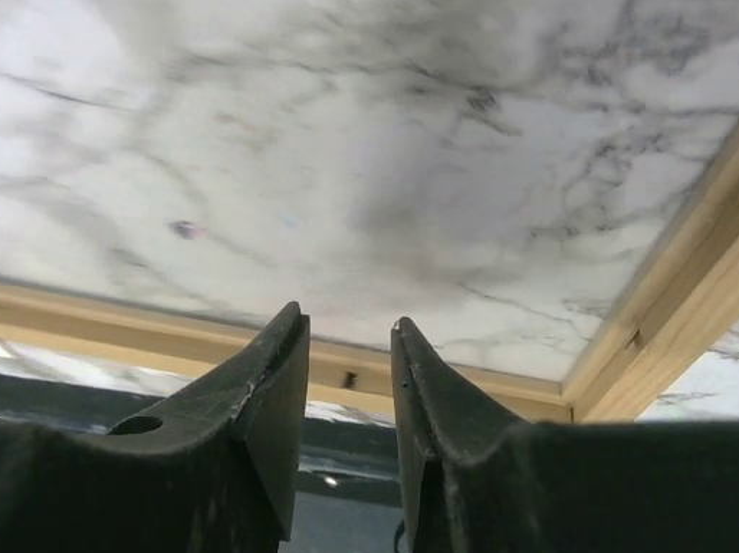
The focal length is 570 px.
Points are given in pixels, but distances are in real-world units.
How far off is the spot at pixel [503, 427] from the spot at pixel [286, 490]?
about 7.0 cm
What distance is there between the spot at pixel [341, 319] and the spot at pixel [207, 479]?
about 13.8 cm
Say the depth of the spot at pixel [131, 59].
about 13.0 cm
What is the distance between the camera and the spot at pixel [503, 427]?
about 7.8 cm
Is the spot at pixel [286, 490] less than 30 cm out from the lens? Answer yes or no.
yes
